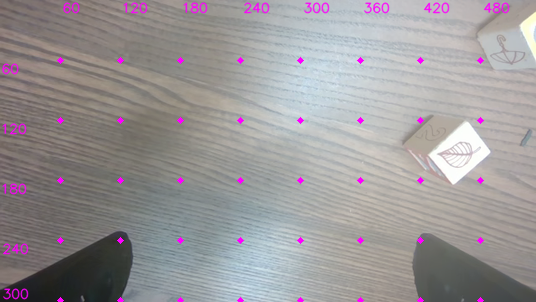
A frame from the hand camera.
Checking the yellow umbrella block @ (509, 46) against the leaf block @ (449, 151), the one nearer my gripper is the leaf block.
